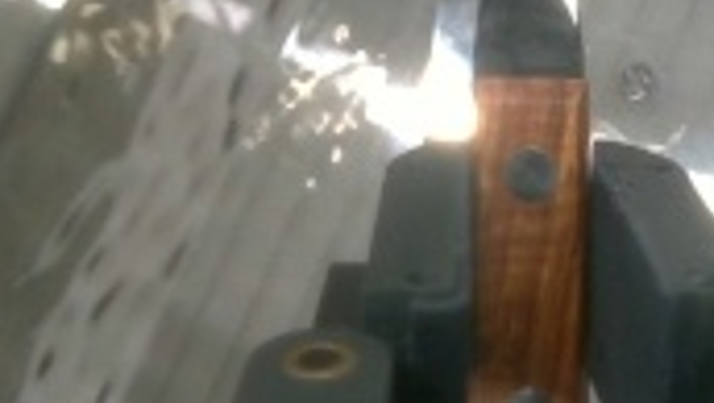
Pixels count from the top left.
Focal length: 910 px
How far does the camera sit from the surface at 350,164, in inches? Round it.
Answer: 8 in
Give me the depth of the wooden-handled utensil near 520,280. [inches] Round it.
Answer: 3 in
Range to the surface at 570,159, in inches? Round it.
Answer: 3 in
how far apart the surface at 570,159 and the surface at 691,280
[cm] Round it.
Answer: 2 cm
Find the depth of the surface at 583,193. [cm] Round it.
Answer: 8 cm
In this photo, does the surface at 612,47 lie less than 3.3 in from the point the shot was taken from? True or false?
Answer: false
